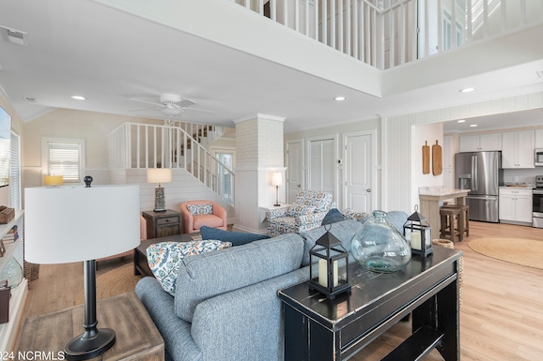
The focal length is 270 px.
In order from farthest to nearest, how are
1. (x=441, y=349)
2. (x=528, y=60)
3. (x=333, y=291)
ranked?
(x=528, y=60) > (x=441, y=349) > (x=333, y=291)

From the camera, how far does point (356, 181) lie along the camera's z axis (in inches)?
214

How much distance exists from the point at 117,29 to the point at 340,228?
7.30 ft

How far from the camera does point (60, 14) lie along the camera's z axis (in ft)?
6.06

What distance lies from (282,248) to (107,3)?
1.92 m

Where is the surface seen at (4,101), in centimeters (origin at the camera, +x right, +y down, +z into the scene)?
(-355, -105, 365)

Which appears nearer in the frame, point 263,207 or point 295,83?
point 295,83

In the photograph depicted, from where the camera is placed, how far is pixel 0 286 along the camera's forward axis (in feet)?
7.02

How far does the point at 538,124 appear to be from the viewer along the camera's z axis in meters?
5.65

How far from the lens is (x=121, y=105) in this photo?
14.3 feet

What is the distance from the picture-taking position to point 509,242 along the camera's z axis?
4.52m

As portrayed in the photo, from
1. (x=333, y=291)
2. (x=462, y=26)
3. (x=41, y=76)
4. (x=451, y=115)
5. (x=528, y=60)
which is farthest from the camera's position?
(x=462, y=26)

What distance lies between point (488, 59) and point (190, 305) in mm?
3536

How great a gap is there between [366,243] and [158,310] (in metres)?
1.22

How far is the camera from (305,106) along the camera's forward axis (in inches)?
171

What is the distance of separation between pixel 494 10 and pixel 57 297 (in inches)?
288

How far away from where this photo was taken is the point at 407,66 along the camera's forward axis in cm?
334

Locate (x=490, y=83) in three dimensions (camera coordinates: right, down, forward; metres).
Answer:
(2.65, -1.17, 3.09)

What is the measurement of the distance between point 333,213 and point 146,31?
243 centimetres

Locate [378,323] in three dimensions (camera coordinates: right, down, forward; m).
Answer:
(0.53, 0.71, 1.32)

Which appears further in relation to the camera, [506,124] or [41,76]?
[506,124]

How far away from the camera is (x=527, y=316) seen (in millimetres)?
2320

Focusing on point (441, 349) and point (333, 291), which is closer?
point (333, 291)
